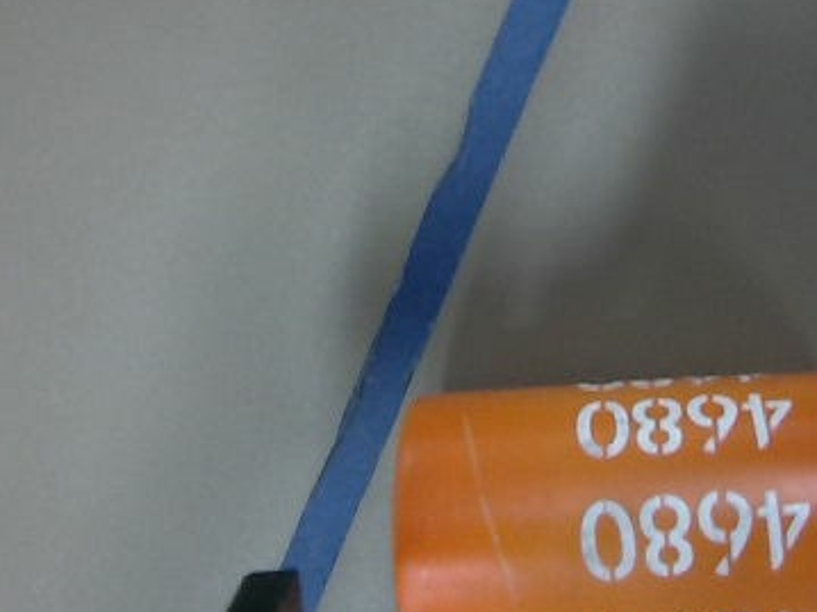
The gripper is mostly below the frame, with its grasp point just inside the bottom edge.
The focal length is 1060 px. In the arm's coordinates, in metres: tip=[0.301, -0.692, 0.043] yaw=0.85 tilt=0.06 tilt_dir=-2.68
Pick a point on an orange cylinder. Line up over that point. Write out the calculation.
Orange cylinder: at (652, 524)
Spot straight below the gripper: (616, 582)
Gap right in the picture: about 0.006 m
Gap up in the picture: about 0.009 m
Picture right, in the arm's axes = (cos(yaw), sin(yaw)) = (cos(0.85), sin(0.85)) = (0.660, 0.751)
Picture up, in the arm's axes = (-sin(yaw), cos(yaw)) = (-0.751, 0.660)
Move = gap right * picture right + gap up * picture up = 0.006 * (0.660, 0.751) + 0.009 * (-0.751, 0.660) = (-0.003, 0.010) m
New position = tip + move = (0.301, -0.692) + (-0.003, 0.010) = (0.298, -0.682) m
Length of the move = sqrt((-0.003)^2 + 0.010^2) = 0.010 m
Lined up already (within 0.02 m)? 0.010 < 0.02, so yes
